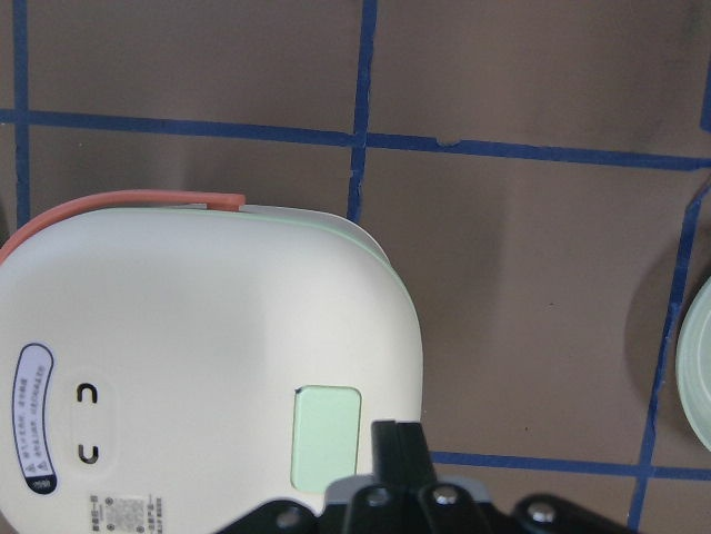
Question: Need depth of pixel (338, 140) from the camera.
Answer: 36.4 cm

Question: What distance separates pixel (567, 516) from the camera?
Answer: 10.4 cm

Question: Range to pixel (153, 377)?
Answer: 19.5 cm

Question: So how far away from us is pixel (247, 501) in this picture?
Answer: 20.3 cm

Question: Give an estimate of the distance between pixel (153, 377) and pixel (567, 516).
Answer: 15.1 cm

